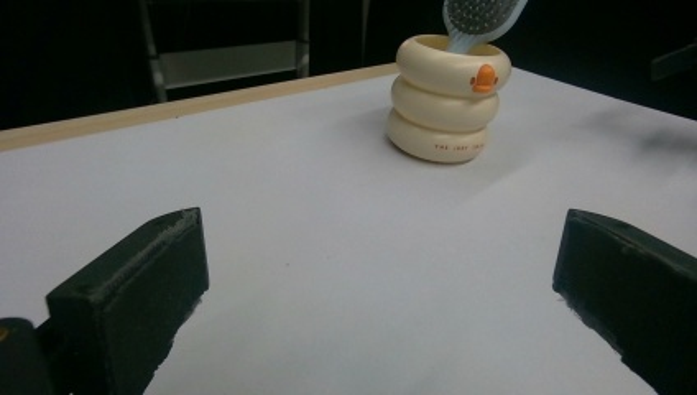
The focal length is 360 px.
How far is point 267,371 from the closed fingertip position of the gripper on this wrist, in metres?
0.10

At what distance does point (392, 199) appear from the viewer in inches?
11.46

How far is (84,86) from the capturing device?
1234 millimetres

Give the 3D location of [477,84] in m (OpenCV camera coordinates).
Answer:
(0.105, -0.092, 0.290)

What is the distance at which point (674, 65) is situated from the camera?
1.347ft

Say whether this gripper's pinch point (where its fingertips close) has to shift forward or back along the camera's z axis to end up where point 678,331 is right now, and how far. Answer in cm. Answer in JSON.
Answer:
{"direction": "back", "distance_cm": 5.2}

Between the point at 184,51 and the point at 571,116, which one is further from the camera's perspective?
the point at 184,51

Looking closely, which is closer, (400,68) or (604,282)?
(604,282)

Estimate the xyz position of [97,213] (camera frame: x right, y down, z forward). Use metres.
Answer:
(-0.172, 0.011, 0.243)

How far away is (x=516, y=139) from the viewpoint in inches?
16.21

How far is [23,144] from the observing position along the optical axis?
34.1 cm

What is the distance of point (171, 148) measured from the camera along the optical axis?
323 millimetres

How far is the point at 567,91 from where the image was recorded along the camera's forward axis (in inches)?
23.15

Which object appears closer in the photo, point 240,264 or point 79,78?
point 240,264

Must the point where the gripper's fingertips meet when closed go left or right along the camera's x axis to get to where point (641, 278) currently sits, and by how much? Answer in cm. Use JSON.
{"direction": "right", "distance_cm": 4.6}

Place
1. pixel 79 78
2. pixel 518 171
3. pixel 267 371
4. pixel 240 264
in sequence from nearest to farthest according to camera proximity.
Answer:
pixel 267 371 → pixel 240 264 → pixel 518 171 → pixel 79 78

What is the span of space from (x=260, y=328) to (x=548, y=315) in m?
0.17

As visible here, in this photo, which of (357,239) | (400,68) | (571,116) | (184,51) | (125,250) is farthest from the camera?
(184,51)

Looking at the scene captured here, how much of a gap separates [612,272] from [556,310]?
0.17 metres

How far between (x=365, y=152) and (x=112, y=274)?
30.5 centimetres

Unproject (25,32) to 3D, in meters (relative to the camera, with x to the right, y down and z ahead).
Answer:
(-1.019, -0.522, 1.121)

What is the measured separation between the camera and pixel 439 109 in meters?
0.31

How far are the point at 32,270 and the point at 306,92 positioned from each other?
0.34m

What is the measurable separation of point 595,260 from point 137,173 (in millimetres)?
309

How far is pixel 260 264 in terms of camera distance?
0.22 metres

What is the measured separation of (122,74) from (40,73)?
0.24 m

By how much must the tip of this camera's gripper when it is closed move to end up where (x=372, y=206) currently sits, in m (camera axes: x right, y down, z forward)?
(0.009, 0.000, 0.167)
